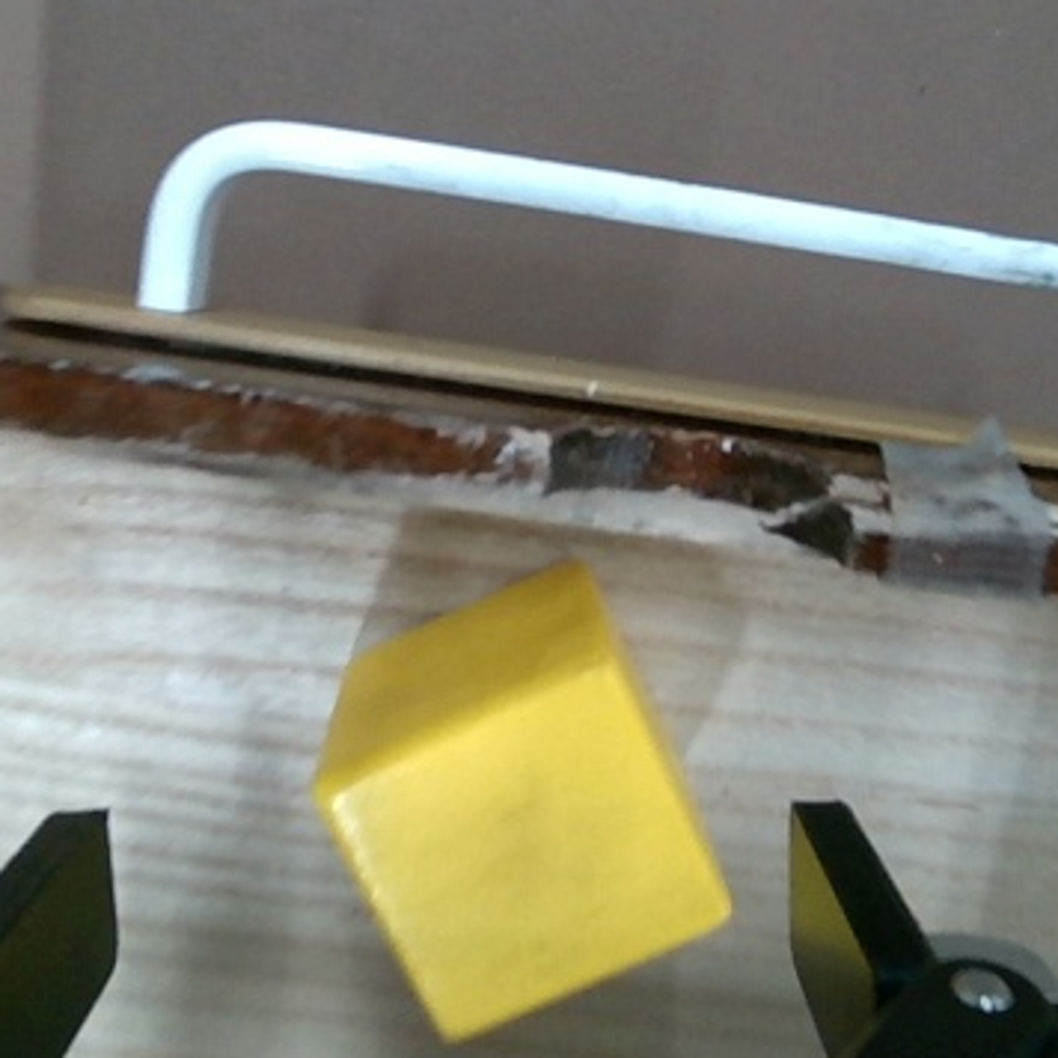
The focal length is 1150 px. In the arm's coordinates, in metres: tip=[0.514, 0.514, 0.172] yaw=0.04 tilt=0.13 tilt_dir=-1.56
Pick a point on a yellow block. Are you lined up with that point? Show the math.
Yellow block: pixel (515, 800)
Going straight down, the gripper lands at: (452, 818)
Offset right in the picture ≈ 0.009 m
Offset up in the picture ≈ 0.003 m
Picture right, in the arm's axes = (cos(yaw), sin(yaw)) = (cos(0.04), sin(0.04)) = (0.999, 0.040)
Picture up, in the arm's axes = (-sin(yaw), cos(yaw)) = (-0.040, 0.999)
Move = offset right * picture right + offset up * picture up = 0.009 * (0.999, 0.040) + 0.003 * (-0.040, 0.999) = (0.009, 0.003) m
Target = tip + move = (0.514, 0.514) + (0.009, 0.003) = (0.523, 0.517) m
Length of the move = sqrt(0.009^2 + 0.003^2) = 0.009 m
Lined up (within 0.02 m)? 0.009 < 0.02, so yes
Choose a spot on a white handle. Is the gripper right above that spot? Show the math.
White handle: pixel (679, 209)
Going straight down, the gripper lands at: (452, 818)
Offset right in the picture ≈ 0.034 m
Offset up in the picture ≈ 0.085 m
Picture right, in the arm's axes = (cos(yaw), sin(yaw)) = (cos(0.04), sin(0.04)) = (0.999, 0.040)
Picture up, in the arm's axes = (-sin(yaw), cos(yaw)) = (-0.040, 0.999)
Move = offset right * picture right + offset up * picture up = 0.034 * (0.999, 0.040) + 0.085 * (-0.040, 0.999) = (0.031, 0.086) m
Target = tip + move = (0.514, 0.514) + (0.031, 0.086) = (0.545, 0.600) m
Length of the move = sqrt(0.031^2 + 0.086^2) = 0.091 m
Lined up (within 0.02 m)? 0.091 >= 0.02, so no
